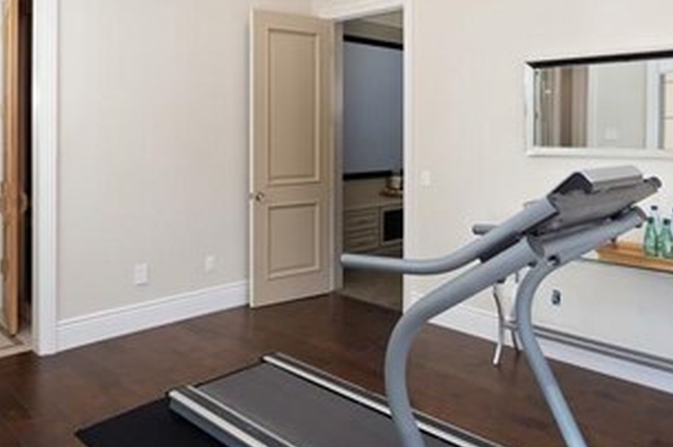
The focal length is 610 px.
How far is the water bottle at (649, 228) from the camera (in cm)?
308.4
